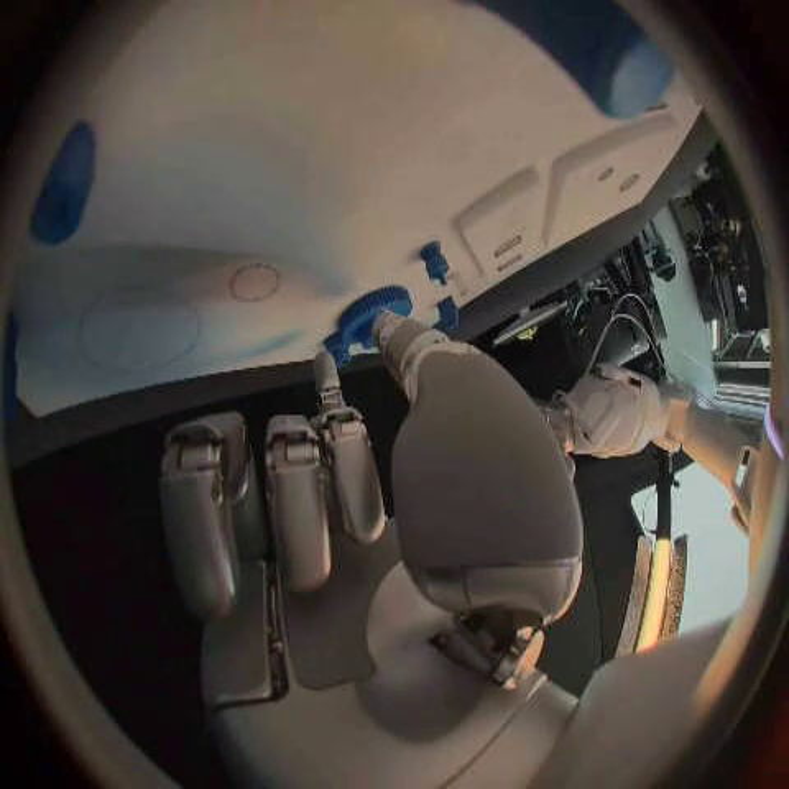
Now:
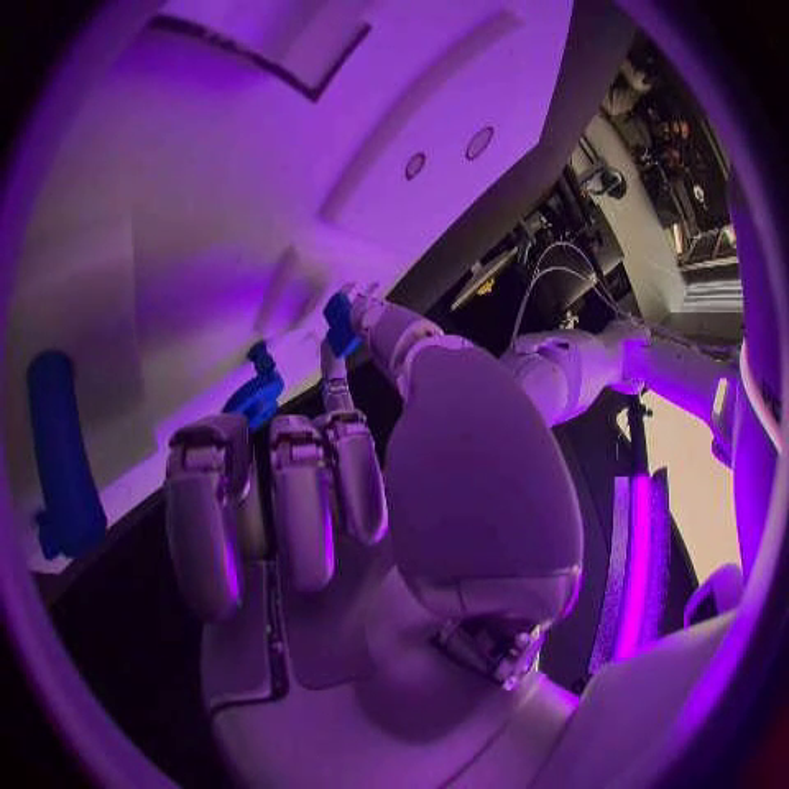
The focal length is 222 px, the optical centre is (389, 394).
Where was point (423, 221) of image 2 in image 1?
[566, 225]
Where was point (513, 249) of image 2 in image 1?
[563, 302]
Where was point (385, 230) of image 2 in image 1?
[555, 214]
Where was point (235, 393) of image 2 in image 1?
[374, 294]
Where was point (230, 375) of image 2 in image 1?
[394, 263]
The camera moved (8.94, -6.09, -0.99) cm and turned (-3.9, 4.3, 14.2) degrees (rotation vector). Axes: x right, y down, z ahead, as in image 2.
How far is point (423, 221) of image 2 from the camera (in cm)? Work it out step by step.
Same point in image 1: (566, 225)
Lens distortion: too large to triangulate
Depth by eye ≈ 15.2 cm
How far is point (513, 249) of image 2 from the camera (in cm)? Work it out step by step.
Same point in image 1: (563, 302)
Lens distortion: too large to triangulate
Depth by eye ≈ 118.0 cm
